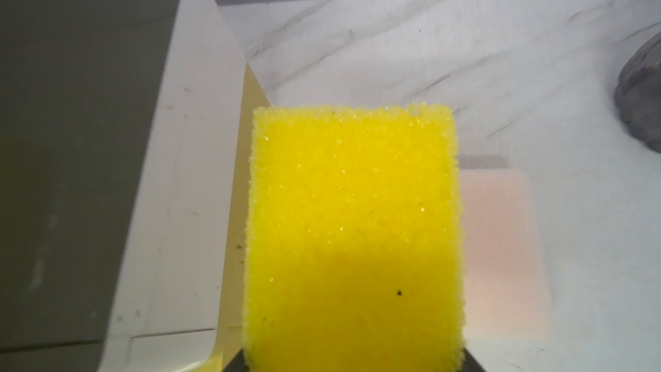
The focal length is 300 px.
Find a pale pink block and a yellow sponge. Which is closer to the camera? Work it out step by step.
Pale pink block: at (499, 251), depth: about 21.0 cm
Yellow sponge: at (351, 251), depth: about 8.9 cm
Comparison: 8.9 < 21.0
Answer: yellow sponge
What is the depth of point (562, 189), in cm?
24.4
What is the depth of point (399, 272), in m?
0.086
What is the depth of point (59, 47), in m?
0.081
